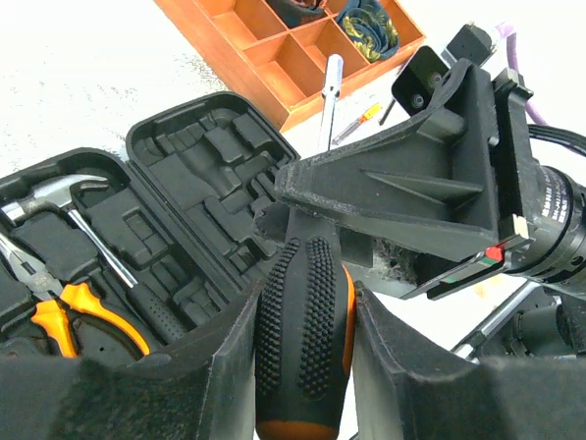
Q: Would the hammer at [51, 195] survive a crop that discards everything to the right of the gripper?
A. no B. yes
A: B
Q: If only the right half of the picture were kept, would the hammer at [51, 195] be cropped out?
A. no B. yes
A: B
